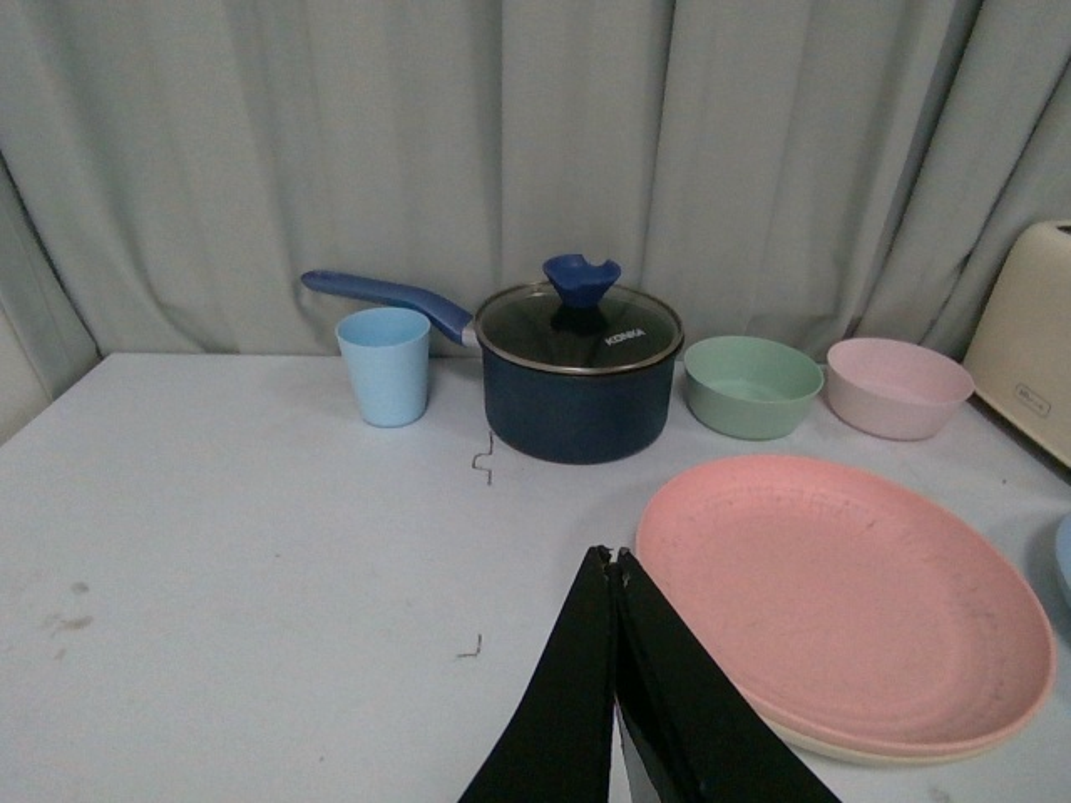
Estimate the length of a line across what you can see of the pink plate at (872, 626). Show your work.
Real size: about 22.4 cm
Edge pixels: (710, 464), (992, 745)
Size in pixels = sqrt((992 - 710)^2 + (745 - 464)^2) = 398 px
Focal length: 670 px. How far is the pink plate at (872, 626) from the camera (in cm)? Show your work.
Distance from the camera = focal length * real size / size in pixels = 670 * 22.4 / 398 = 37.7 cm
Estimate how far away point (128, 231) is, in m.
0.58
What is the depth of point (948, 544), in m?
0.42
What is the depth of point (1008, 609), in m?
0.37
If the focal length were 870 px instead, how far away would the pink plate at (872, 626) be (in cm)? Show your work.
Distance from the camera = focal length * real size / size in pixels = 870 * 22.4 / 398 = 49.0 cm
